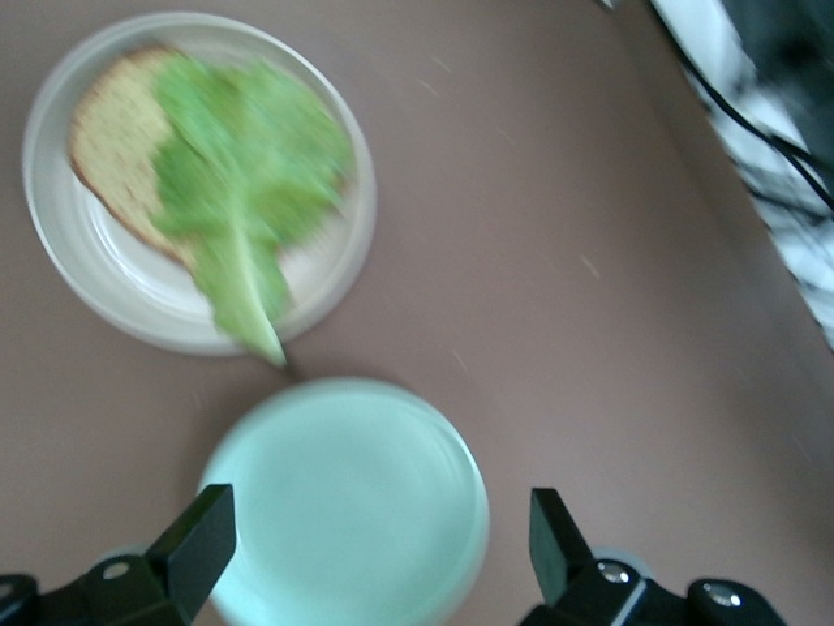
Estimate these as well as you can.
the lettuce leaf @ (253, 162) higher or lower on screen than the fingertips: higher
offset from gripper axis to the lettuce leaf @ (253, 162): left by 0.083 meters and up by 0.132 meters
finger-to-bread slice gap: 0.268 meters
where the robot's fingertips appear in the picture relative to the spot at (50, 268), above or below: below
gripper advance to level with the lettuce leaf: 0.140 meters
